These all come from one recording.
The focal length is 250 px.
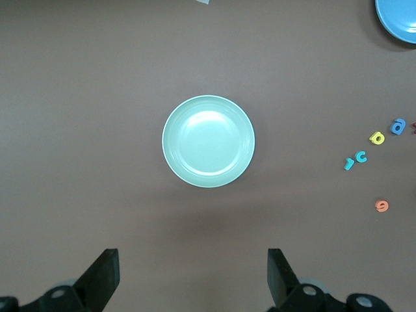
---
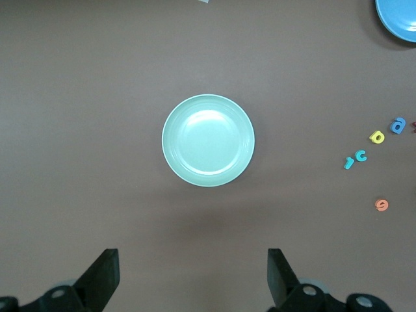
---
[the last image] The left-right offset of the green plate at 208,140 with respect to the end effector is 6 mm to the right.
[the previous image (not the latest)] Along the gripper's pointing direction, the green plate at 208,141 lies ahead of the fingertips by 401 mm.
